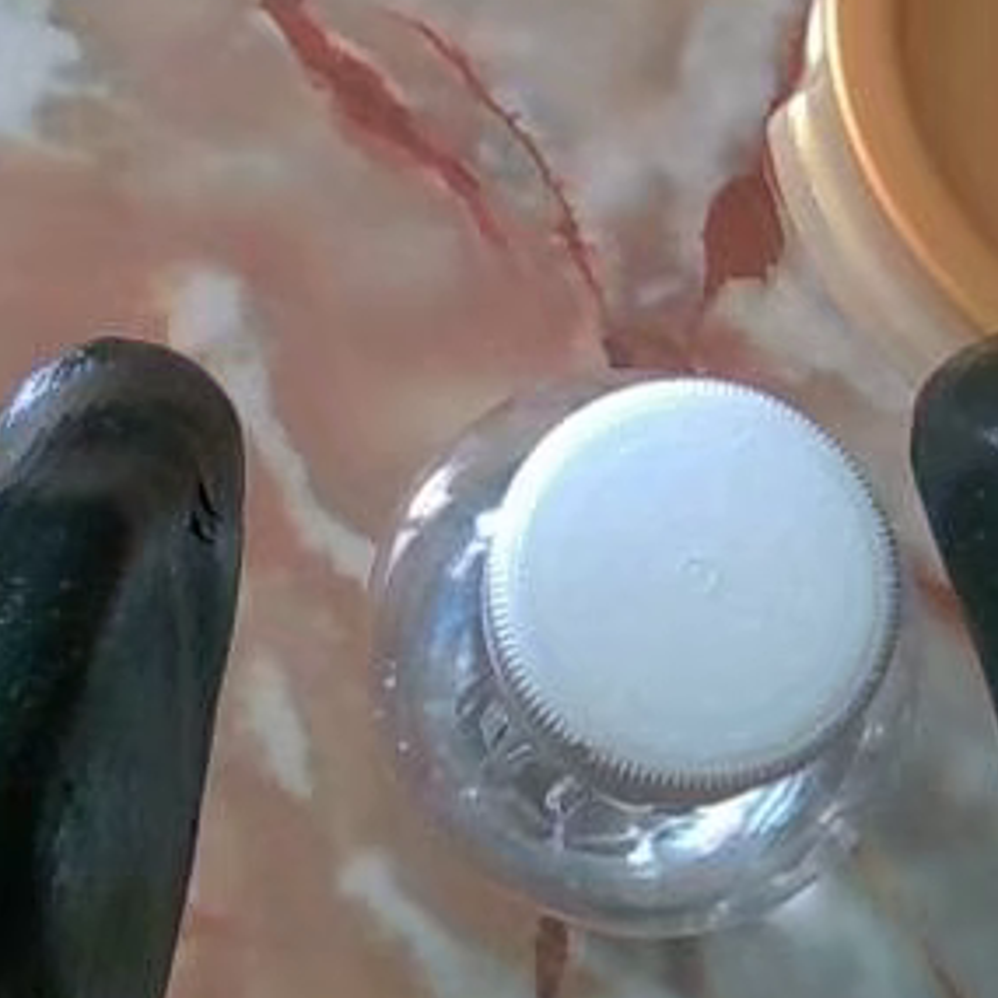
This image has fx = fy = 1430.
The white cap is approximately 0.028 m in width.
